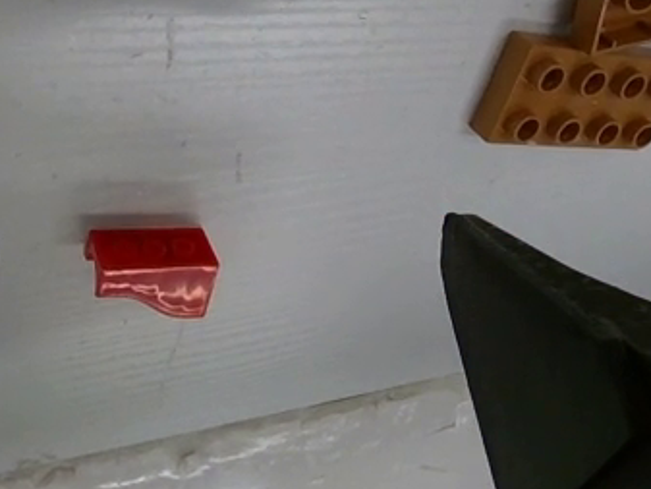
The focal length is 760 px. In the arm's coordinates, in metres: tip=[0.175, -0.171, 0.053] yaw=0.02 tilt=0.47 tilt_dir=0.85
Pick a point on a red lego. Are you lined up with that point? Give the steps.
Red lego: pixel (165, 267)
Spot straight below the gripper: (157, 123)
Offset right in the picture ~ -0.003 m
Offset up in the picture ~ -0.035 m
Picture right, in the arm's axes = (cos(yaw), sin(yaw)) = (cos(0.02), sin(0.02)) = (1.000, 0.020)
Picture up, in the arm's axes = (-sin(yaw), cos(yaw)) = (-0.020, 1.000)
Move = offset right * picture right + offset up * picture up = -0.003 * (1.000, 0.020) + (-0.035) * (-0.020, 1.000) = (-0.002, -0.035) m
Goal = tip + move = (0.175, -0.171) + (-0.002, -0.035) = (0.173, -0.206) m
Length of the move = sqrt((-0.002)**2 + (-0.035)**2) = 0.035 m
Lined up (within 0.02 m)? 0.035 >= 0.02, so no
